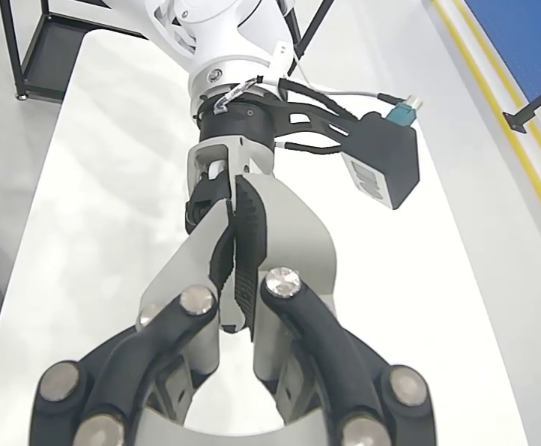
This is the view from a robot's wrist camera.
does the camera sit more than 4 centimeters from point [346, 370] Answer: yes
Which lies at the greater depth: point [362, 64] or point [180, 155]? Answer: point [362, 64]
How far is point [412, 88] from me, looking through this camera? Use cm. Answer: 134.0 centimeters
